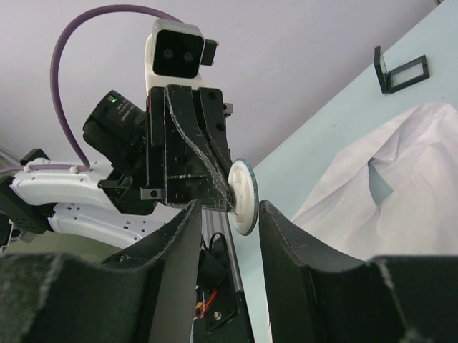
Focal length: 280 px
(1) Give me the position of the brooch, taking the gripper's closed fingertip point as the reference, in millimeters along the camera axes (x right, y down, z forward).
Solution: (7, -5, 4)
